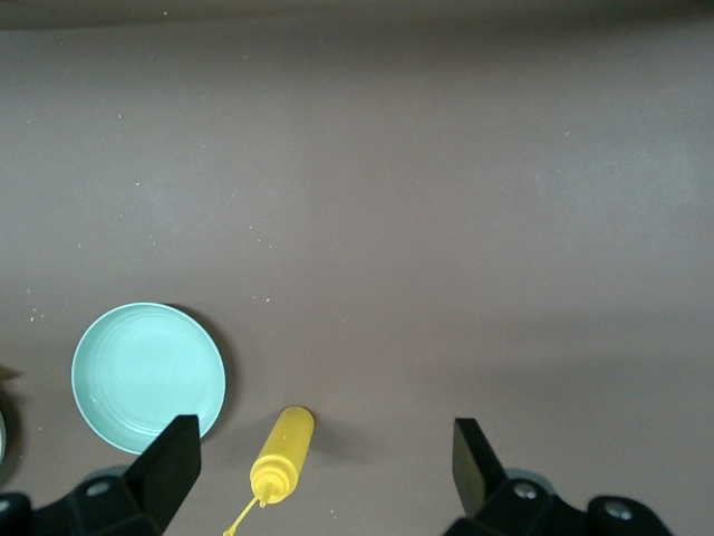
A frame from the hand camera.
How far would my fingertips travel in a straight line to get to the yellow sauce bottle?

Estimated at 0.30 m.

